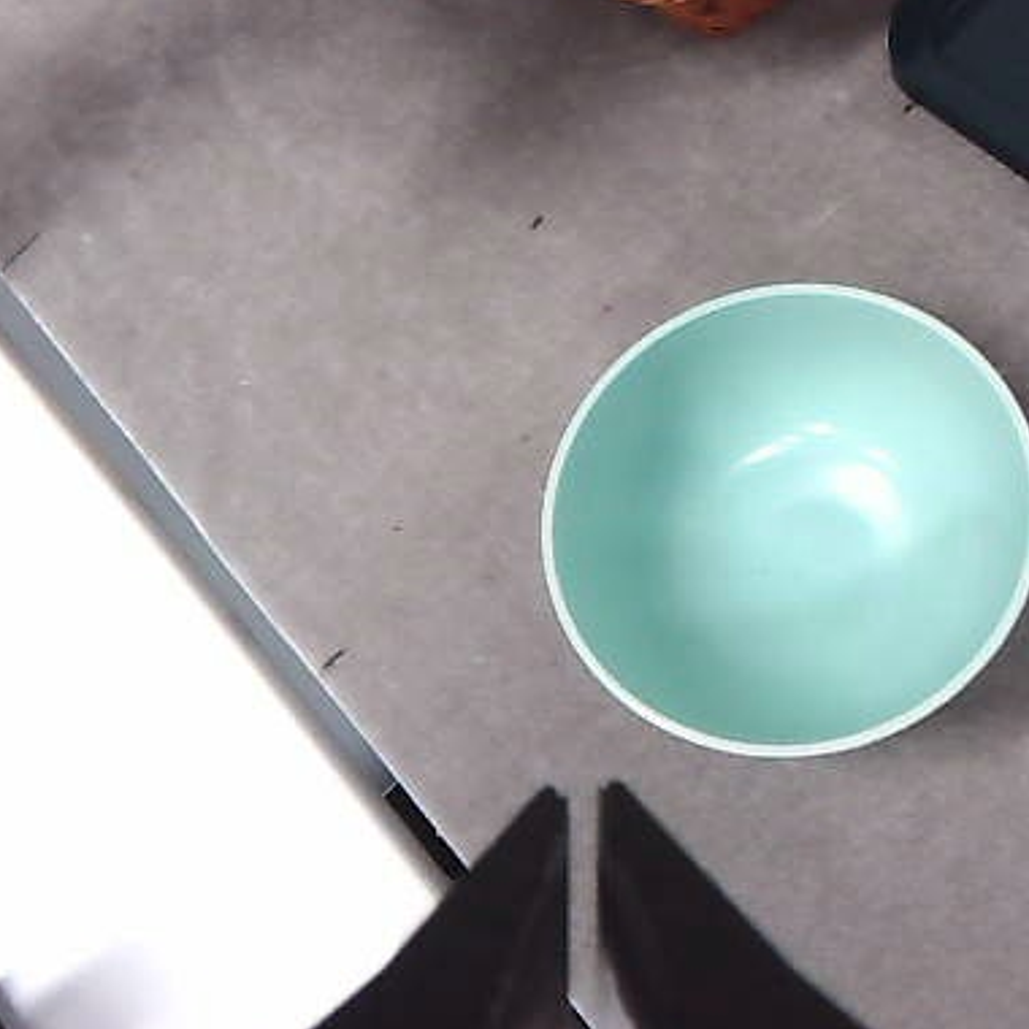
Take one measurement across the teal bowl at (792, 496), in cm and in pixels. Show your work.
Actual size: about 11.8 cm
Opposite edges: (792, 285), (792, 754)
Apparent size = 754 - 285 = 469 px
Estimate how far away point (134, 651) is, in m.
0.402
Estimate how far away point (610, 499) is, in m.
0.328
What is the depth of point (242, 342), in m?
0.428
